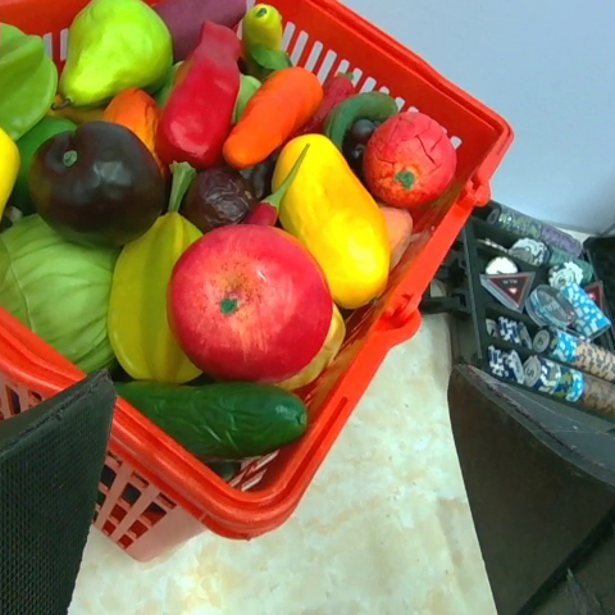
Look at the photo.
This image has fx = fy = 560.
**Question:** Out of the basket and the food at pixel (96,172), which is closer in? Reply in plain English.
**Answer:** Going with the basket.

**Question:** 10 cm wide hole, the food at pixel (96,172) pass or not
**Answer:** Yes

